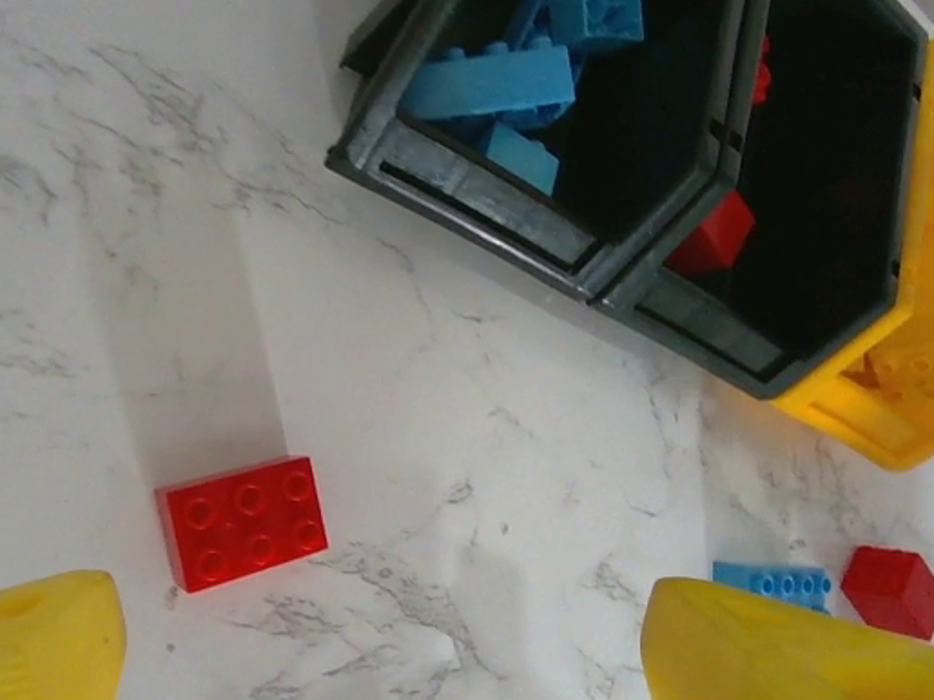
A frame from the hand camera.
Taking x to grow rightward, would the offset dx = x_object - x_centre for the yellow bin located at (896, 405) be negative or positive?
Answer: Positive.
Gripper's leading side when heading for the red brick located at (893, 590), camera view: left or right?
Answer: Right.
